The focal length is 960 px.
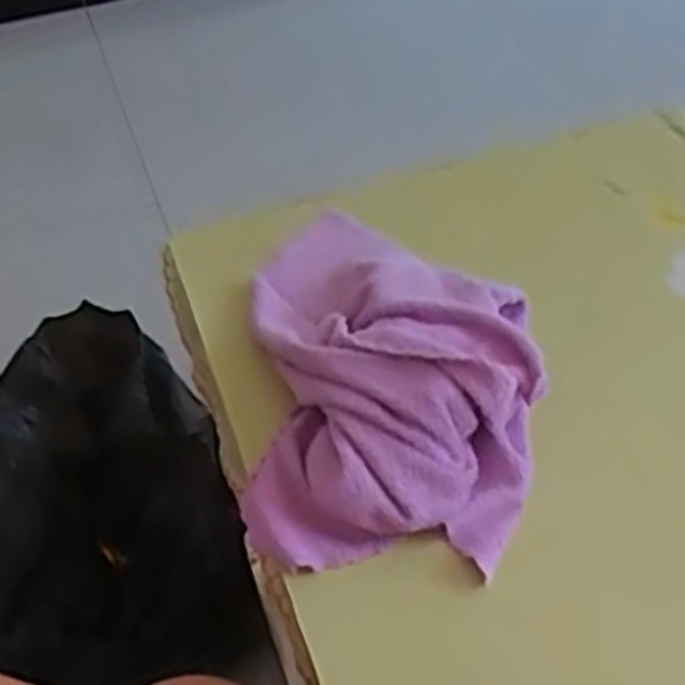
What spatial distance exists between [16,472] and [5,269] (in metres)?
0.77

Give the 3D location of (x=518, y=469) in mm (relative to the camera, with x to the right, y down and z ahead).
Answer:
(92, 66, 515)

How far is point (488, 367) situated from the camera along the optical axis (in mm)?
506

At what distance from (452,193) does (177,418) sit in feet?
1.12

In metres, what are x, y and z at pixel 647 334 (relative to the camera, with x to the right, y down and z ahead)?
(0.184, -0.005, 0.595)

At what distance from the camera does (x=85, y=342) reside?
104.0cm

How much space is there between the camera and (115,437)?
0.91 metres

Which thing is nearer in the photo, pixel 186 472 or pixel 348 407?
pixel 348 407

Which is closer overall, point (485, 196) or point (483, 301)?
point (483, 301)

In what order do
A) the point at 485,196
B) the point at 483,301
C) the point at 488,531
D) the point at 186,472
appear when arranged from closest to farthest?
the point at 488,531 → the point at 483,301 → the point at 485,196 → the point at 186,472

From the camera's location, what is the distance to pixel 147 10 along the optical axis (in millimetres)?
2057

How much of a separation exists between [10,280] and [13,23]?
0.63 metres

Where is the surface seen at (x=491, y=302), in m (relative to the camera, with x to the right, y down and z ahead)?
(0.090, -0.024, 0.588)

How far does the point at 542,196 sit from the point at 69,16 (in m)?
1.57

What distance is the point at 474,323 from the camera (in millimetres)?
555

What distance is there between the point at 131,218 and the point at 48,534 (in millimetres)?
792

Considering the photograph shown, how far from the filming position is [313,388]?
52.7 cm

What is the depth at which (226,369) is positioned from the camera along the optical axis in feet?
2.28

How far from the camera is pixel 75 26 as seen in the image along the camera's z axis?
2.01 metres

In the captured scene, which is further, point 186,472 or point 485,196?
point 186,472

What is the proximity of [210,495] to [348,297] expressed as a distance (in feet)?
1.19

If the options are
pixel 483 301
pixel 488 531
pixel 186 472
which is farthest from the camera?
pixel 186 472

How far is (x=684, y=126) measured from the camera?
2.481 feet
